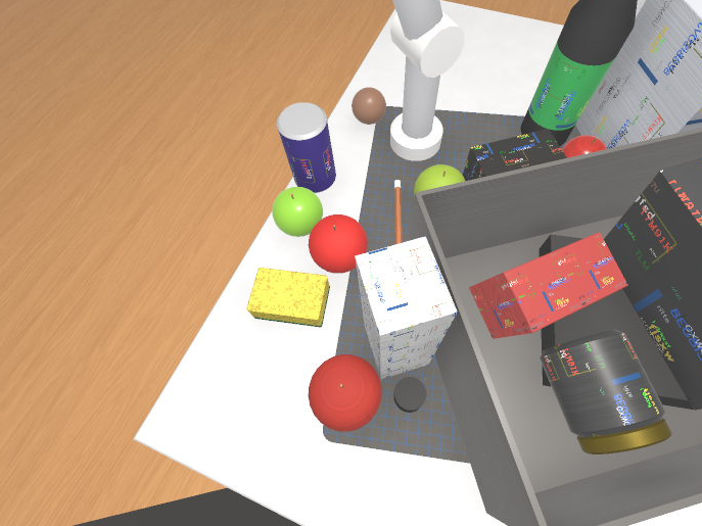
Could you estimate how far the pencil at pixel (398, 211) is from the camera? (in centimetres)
About 56.4 cm.
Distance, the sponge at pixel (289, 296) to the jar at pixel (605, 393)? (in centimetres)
About 34.9 cm.
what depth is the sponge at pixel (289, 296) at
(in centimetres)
About 49.1 cm.
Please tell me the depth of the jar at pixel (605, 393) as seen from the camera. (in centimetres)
About 33.3 cm.
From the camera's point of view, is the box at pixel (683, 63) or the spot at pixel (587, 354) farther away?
The box at pixel (683, 63).
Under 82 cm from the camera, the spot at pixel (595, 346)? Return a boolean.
True
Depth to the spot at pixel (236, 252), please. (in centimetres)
About 128.1 cm.
